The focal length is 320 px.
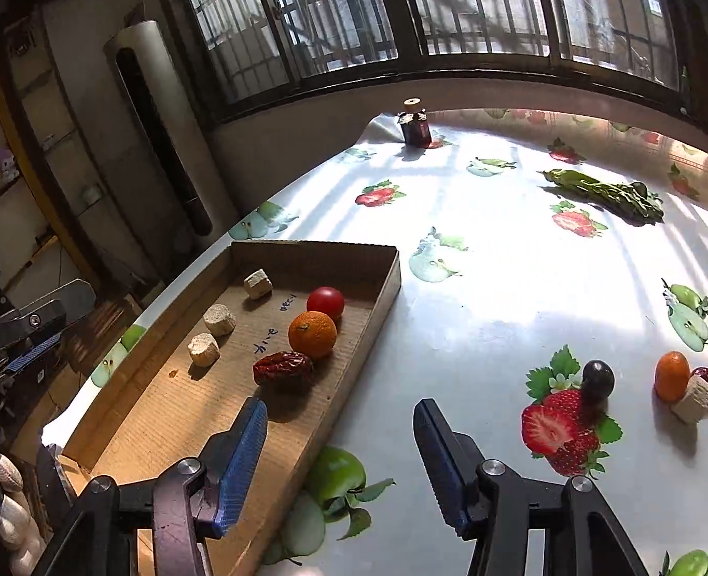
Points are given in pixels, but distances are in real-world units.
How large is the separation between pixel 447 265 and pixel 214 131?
6.571 feet

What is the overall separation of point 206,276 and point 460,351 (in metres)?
0.268

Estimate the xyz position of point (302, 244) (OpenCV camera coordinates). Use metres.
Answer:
(-0.050, -0.043, 0.305)

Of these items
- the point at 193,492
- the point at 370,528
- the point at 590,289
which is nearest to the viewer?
the point at 193,492

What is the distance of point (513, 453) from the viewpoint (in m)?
0.151

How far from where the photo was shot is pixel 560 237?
0.943 feet

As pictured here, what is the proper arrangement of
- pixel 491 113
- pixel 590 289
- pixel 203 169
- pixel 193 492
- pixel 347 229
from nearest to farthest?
pixel 193 492 < pixel 590 289 < pixel 347 229 < pixel 491 113 < pixel 203 169

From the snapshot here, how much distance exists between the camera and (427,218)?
1.193 ft

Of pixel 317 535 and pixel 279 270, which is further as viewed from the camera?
pixel 279 270

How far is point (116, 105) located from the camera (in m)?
1.250

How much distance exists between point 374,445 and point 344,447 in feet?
0.064

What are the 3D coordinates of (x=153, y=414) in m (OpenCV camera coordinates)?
(-0.176, 0.107, 0.224)

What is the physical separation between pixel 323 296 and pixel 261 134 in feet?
5.569

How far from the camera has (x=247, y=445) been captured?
8.6cm

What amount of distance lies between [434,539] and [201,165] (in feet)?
6.646

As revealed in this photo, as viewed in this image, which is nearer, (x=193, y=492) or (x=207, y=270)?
(x=193, y=492)

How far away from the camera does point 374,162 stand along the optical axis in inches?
22.05

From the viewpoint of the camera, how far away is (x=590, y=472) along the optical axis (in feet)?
0.407

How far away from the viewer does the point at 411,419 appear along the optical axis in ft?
0.608

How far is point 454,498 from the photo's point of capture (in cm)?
6.7

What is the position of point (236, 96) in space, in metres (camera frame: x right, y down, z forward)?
(-0.756, -1.302, 1.747)

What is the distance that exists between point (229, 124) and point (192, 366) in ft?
6.094

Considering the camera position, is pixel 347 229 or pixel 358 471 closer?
pixel 358 471
